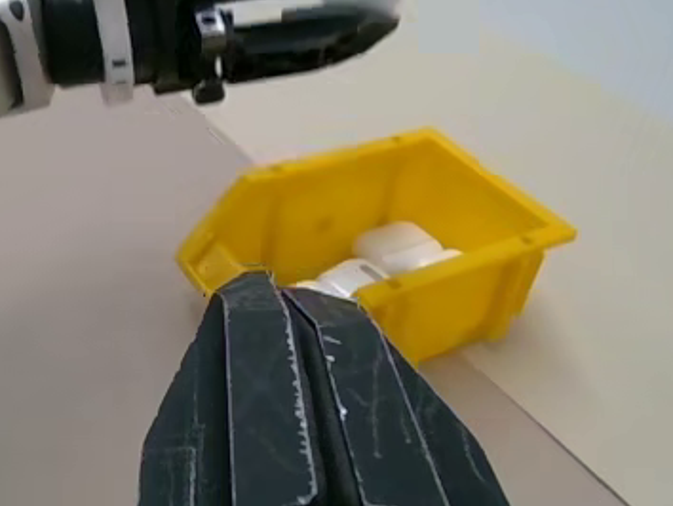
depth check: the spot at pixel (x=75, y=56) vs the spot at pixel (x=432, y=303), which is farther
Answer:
the spot at pixel (x=432, y=303)
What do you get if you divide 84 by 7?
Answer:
84 divided by 7 is 12.
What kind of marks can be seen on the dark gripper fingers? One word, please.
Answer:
Scratches
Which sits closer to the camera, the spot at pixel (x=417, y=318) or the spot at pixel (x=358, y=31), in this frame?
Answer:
the spot at pixel (x=358, y=31)
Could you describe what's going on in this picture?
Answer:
A dark, worn gripper reaches in from the bottom toward a yellow plastic bin with a few white objects inside. The bin rests on a pale surface, and part of another black and white device shows at the top left.
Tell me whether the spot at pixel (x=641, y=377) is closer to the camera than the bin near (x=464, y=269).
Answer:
no
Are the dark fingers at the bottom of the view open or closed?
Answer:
The gripper looks closed, with its two fingers side by side and almost touching.
